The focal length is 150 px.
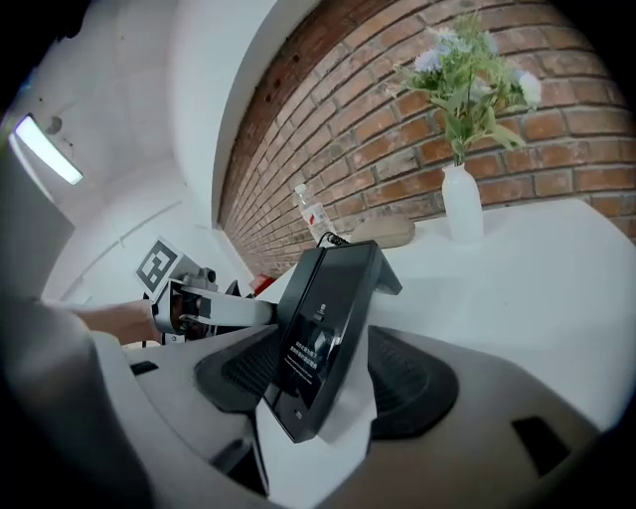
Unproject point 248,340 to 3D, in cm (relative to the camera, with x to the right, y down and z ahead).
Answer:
(-3.6, 4.5, 6.7)

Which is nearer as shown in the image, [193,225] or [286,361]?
[286,361]

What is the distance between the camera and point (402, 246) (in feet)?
0.98

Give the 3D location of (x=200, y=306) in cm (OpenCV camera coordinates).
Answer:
(-11.8, 5.3, 12.2)

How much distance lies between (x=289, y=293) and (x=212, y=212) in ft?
6.20

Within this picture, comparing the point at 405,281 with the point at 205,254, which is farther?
the point at 205,254

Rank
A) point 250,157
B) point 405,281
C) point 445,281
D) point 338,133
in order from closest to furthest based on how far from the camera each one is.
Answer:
1. point 445,281
2. point 405,281
3. point 338,133
4. point 250,157

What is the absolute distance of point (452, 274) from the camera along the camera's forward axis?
0.17 meters

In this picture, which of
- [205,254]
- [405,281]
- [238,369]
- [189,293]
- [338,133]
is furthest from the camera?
[205,254]

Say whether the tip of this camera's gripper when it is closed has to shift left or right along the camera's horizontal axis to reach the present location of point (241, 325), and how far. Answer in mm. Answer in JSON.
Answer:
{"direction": "left", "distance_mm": 67}

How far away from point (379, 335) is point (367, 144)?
1.425 feet

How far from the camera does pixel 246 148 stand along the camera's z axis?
66.7cm

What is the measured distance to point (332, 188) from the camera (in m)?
0.49

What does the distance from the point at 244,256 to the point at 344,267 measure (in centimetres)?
226.5

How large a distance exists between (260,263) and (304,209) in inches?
55.76

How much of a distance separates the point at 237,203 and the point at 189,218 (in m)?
1.66

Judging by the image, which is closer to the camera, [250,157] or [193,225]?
[250,157]

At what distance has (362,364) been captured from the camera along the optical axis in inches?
5.51

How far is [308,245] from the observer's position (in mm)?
789

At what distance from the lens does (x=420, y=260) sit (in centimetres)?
23.3

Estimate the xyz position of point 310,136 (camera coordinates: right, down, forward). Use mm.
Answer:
(-28, -387, 422)

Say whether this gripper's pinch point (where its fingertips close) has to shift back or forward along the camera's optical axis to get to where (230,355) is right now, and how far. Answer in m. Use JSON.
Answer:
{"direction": "back", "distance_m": 0.054}

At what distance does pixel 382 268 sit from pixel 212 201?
5.373 feet

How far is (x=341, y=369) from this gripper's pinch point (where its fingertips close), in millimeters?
48

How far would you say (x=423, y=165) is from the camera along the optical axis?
27.8cm

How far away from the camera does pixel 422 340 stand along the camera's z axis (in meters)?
0.06

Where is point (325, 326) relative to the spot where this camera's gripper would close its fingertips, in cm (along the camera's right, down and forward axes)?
(1.3, 1.1, 1.8)
